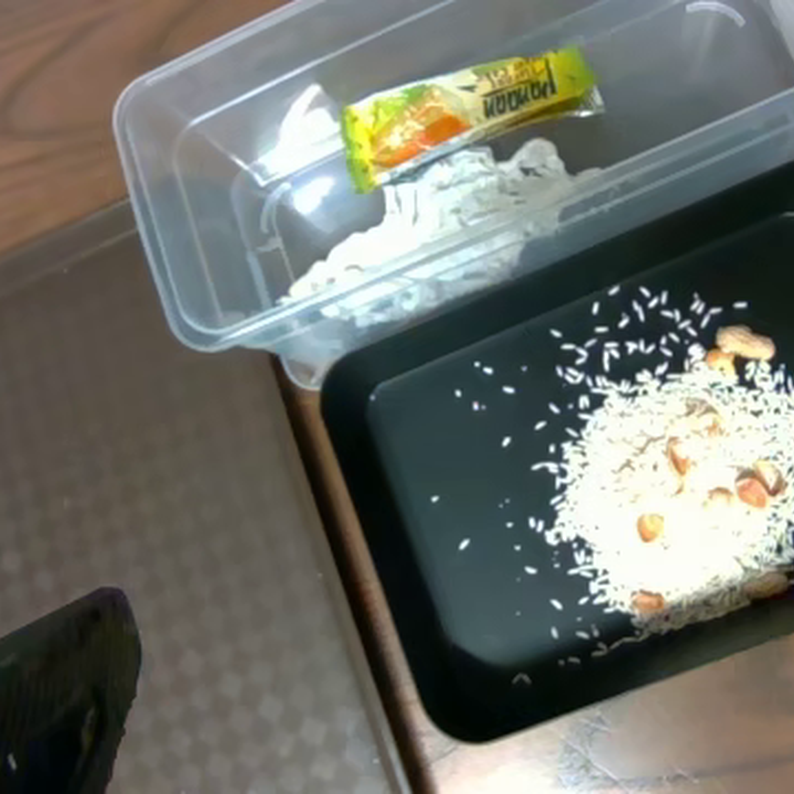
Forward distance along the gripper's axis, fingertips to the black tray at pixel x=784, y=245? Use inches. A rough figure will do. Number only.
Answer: 11
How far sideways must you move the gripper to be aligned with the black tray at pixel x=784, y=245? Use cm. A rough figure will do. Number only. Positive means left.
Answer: -15
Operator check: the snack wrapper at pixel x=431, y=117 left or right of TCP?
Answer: left
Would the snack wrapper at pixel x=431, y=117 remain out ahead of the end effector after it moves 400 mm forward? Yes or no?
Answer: No
